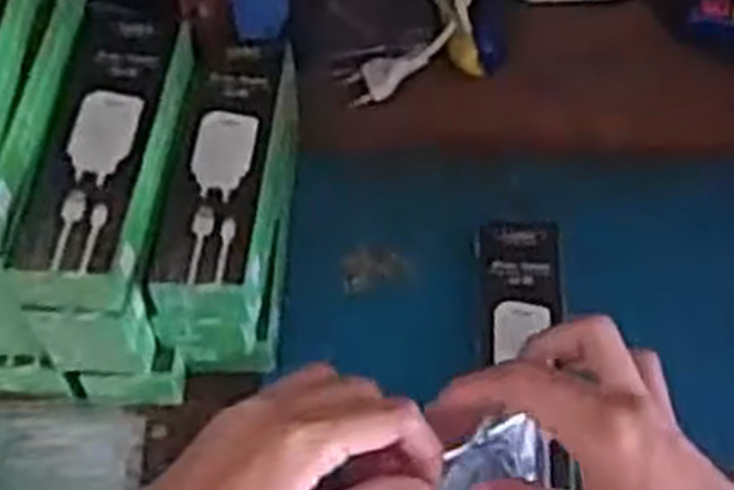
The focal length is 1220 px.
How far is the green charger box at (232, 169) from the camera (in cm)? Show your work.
Edge pixels: (260, 47), (200, 318)
True size ~ 14.1 cm
Apparent size = sqrt((260 - 200)**2 + (318 - 47)**2) = 278 px
Depth = focal length * true size / apparent size = 1220 * 14.1 / 278 = 61.9 cm
